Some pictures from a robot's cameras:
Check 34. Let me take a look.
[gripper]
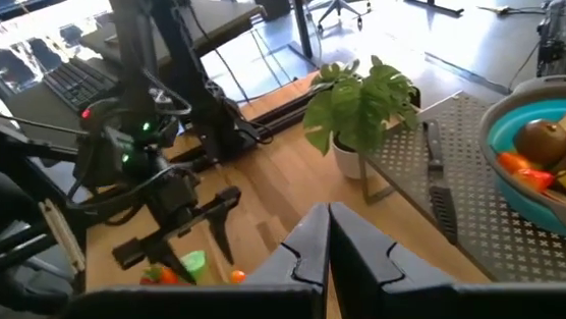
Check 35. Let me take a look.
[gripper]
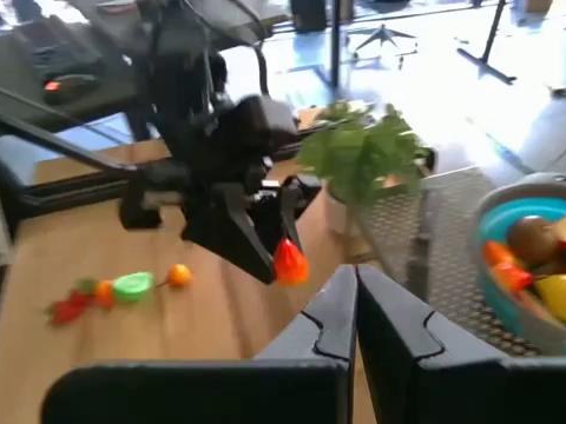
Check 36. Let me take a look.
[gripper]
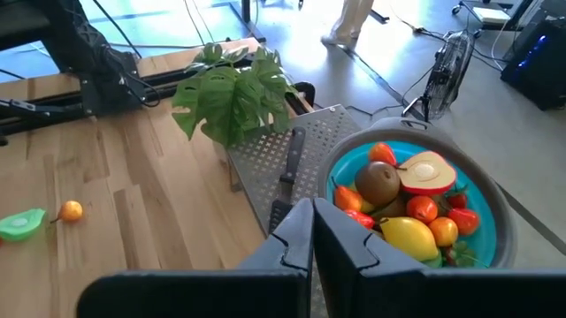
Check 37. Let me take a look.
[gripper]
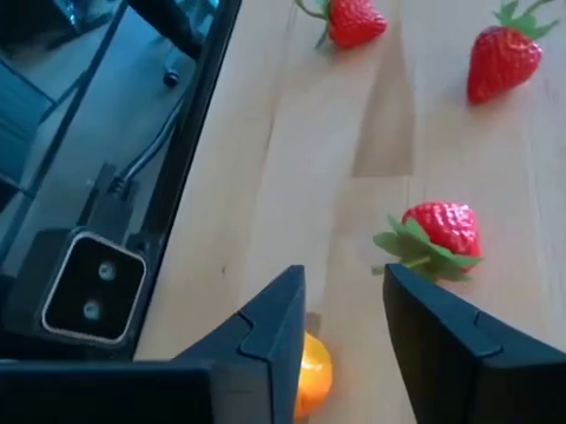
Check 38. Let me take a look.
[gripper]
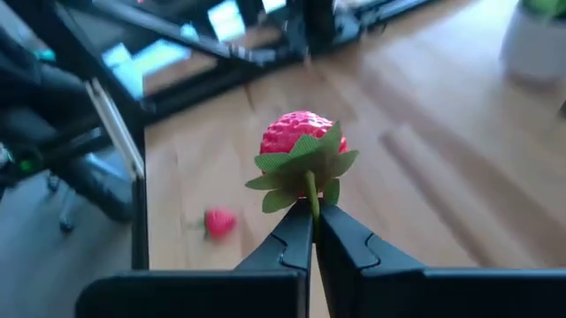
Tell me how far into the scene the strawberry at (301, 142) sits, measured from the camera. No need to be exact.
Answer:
10 cm
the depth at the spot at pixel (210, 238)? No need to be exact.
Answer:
33 cm
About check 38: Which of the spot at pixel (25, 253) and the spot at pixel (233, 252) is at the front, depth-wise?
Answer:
The spot at pixel (233, 252)
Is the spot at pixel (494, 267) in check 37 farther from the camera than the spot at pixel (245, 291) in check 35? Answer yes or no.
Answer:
No
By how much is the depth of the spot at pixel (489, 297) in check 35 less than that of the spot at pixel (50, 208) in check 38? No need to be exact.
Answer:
125 cm
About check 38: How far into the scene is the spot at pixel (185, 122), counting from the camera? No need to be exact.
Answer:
48 cm
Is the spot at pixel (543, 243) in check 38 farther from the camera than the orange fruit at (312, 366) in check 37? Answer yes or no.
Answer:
Yes
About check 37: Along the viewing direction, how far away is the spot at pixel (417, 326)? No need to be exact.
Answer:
8 cm
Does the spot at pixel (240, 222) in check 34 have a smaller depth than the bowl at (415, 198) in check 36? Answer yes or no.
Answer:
No
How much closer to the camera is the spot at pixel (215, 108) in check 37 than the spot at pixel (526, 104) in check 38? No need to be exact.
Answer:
9 cm
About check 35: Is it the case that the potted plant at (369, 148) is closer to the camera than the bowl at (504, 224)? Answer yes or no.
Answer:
No
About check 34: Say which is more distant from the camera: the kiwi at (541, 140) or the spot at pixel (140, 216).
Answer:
The spot at pixel (140, 216)
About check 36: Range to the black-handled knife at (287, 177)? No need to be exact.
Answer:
38 cm
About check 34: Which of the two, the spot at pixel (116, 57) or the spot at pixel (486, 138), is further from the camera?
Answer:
The spot at pixel (116, 57)
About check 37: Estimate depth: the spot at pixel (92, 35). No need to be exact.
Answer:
215 cm
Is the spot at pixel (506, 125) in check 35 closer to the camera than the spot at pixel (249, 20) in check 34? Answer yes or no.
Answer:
No
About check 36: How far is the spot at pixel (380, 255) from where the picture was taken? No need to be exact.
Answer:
6 cm
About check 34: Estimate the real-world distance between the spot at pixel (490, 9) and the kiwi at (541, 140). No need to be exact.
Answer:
310 cm
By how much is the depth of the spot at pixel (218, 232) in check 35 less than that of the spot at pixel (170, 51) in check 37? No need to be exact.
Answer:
151 cm
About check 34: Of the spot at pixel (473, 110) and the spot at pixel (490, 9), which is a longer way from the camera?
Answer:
The spot at pixel (490, 9)
